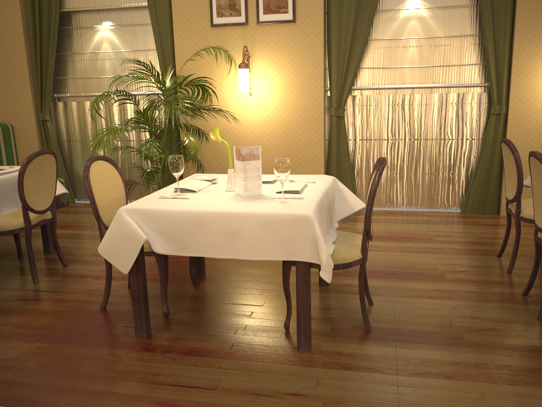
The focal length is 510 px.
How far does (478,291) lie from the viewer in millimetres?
3325

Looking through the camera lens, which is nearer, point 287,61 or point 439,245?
point 439,245

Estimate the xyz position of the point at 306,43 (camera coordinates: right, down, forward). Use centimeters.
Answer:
(37, -167, 529)

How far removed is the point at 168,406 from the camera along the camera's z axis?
7.24ft

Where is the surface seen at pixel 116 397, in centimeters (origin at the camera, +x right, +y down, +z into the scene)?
(-70, 87, 228)

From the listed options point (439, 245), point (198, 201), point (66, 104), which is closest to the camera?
point (198, 201)

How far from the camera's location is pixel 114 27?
5.93 metres

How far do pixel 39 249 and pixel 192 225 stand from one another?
2603 millimetres

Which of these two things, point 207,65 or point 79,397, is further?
point 207,65

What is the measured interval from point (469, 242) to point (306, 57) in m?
2.50

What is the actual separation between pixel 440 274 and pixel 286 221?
1.72 metres

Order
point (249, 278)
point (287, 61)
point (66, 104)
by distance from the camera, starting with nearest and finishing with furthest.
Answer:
point (249, 278), point (287, 61), point (66, 104)

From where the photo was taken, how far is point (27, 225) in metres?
3.63

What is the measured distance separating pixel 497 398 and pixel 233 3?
4533mm

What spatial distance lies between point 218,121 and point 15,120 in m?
2.60

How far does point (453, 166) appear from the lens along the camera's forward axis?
5412 millimetres

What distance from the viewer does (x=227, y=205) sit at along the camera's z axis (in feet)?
8.61

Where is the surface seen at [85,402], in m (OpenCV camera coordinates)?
(-0.82, 0.88, 2.25)

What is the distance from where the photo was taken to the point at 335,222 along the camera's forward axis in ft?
10.4

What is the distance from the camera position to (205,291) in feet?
11.4

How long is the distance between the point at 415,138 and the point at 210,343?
359 centimetres

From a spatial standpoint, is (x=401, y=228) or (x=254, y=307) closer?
(x=254, y=307)

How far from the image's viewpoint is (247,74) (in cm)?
519
